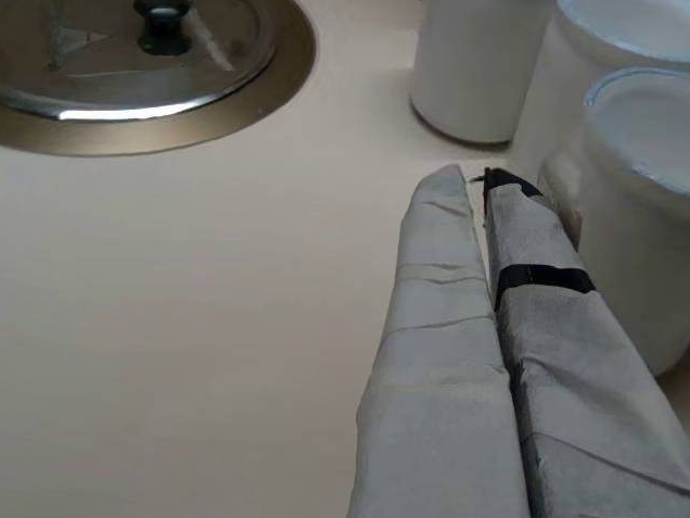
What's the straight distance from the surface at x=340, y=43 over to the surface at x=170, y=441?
About 35.1 cm
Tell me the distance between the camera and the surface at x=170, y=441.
About 32.1 cm
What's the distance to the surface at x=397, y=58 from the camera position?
About 54.9 cm
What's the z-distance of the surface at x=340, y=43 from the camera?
About 55.5 cm
